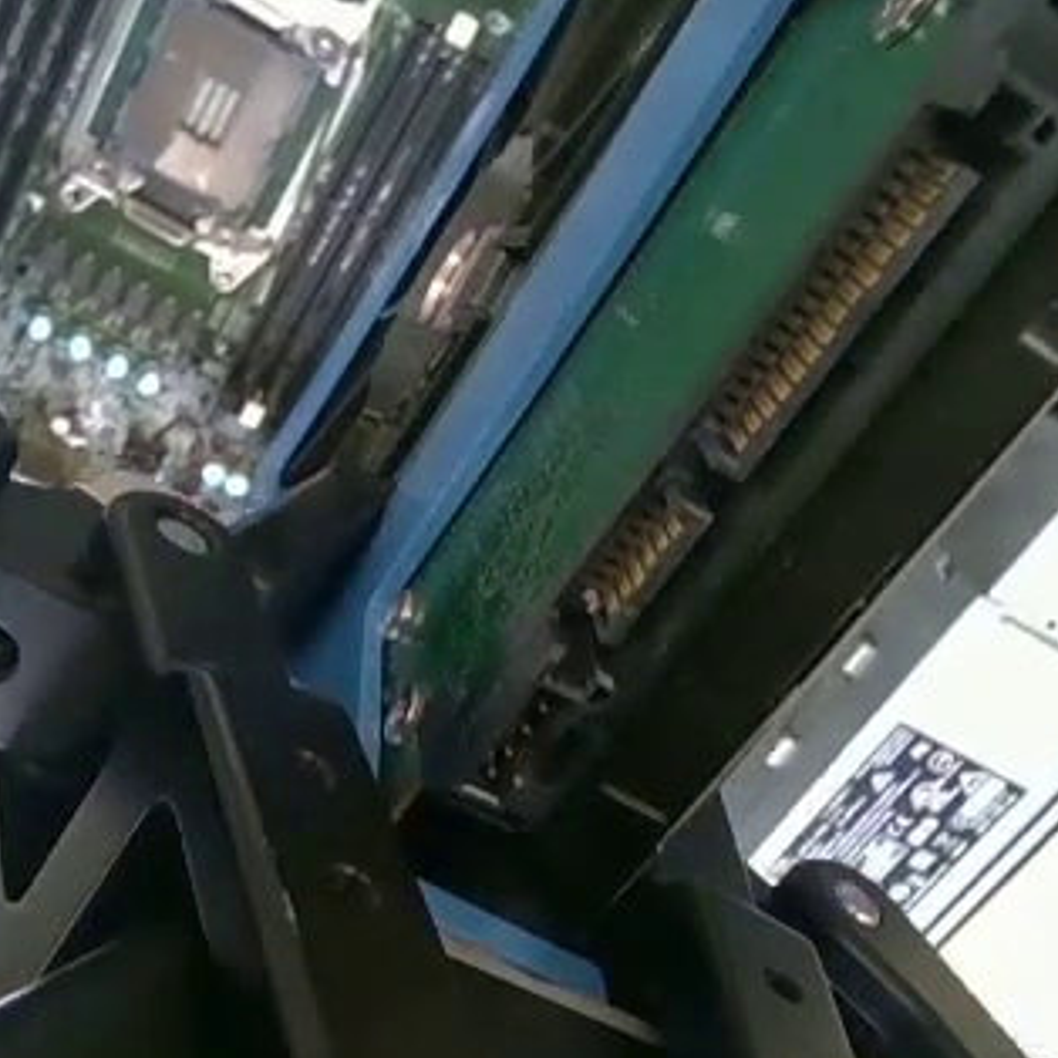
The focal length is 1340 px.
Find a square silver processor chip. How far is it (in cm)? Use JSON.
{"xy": [220, 92], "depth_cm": 43.8}
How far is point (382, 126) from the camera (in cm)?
44.5
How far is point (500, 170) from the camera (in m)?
0.167
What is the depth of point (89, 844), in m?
0.098
